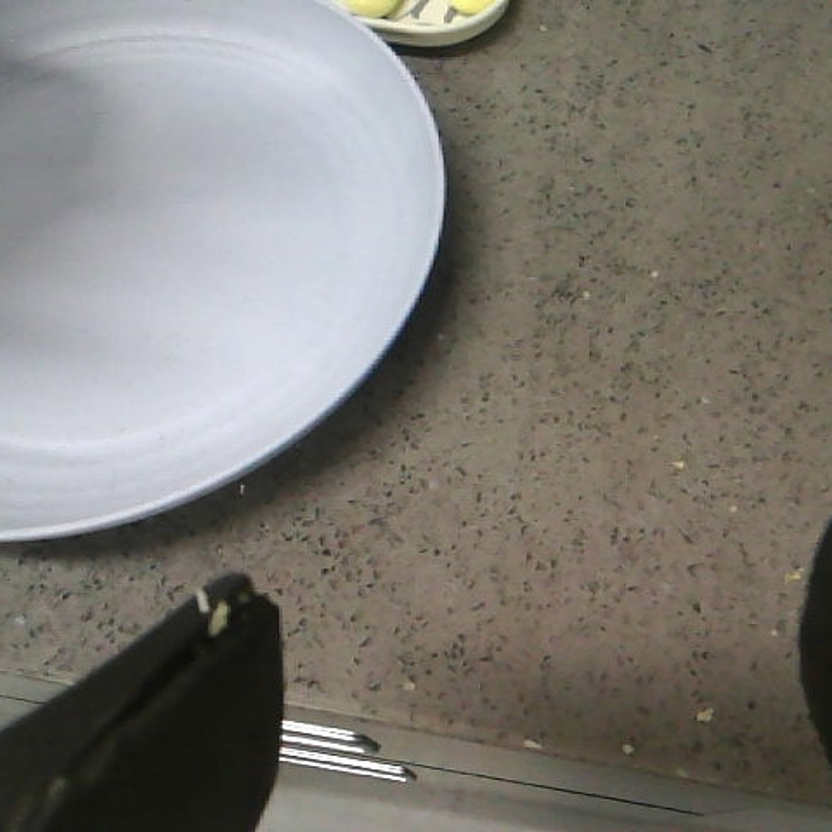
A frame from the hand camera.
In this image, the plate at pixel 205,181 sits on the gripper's left.
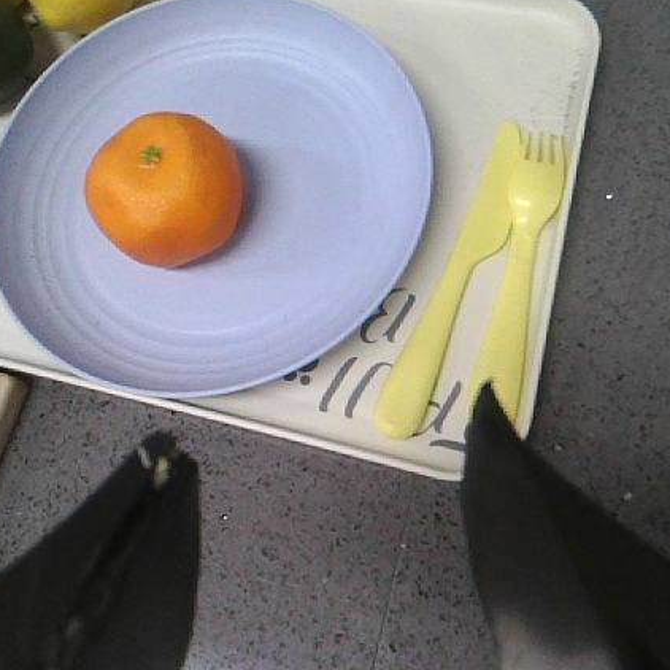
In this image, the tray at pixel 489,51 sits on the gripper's right.
